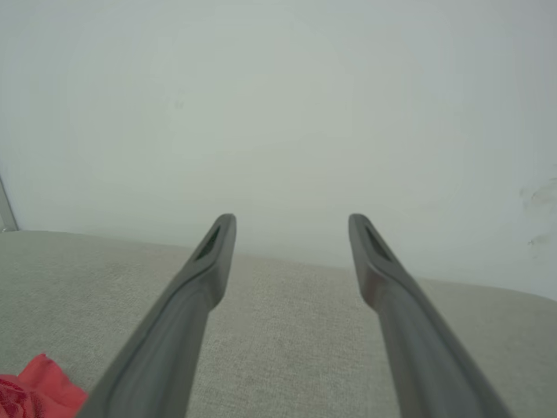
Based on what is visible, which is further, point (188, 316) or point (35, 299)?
point (35, 299)

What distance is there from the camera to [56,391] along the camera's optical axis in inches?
9.14

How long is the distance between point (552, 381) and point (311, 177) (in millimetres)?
460

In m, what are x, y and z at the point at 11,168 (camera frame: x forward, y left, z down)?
(0.830, 0.792, -0.119)

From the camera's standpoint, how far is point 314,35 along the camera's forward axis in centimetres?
50.3

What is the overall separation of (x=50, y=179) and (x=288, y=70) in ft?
2.412

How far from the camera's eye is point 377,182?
564 mm

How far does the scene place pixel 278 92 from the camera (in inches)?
21.81

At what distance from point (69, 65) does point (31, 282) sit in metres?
0.528

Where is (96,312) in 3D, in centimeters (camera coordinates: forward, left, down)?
(34.7, 22.2, 12.6)

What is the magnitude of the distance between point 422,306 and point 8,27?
1.036 m

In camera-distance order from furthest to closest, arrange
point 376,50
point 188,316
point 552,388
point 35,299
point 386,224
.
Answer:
point 386,224
point 376,50
point 35,299
point 552,388
point 188,316

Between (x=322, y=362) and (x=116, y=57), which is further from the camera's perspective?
(x=116, y=57)

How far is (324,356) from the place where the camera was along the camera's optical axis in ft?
0.941

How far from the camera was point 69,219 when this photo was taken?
32.66 inches

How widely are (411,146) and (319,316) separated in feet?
1.218

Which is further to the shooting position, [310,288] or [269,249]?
[269,249]

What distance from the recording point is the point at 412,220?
571 millimetres

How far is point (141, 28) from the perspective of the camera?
584 mm

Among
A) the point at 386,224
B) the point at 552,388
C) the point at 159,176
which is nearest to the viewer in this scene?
the point at 552,388

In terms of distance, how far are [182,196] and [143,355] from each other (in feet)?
2.196

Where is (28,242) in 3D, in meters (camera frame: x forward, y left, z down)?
(0.543, 0.482, 0.065)

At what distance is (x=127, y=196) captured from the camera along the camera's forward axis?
0.740 metres
